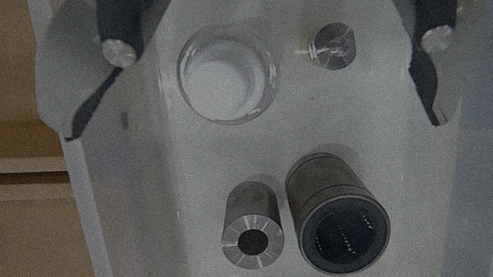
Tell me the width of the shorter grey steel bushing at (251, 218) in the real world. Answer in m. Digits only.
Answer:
0.034
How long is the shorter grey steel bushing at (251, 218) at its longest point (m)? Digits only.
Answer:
0.059
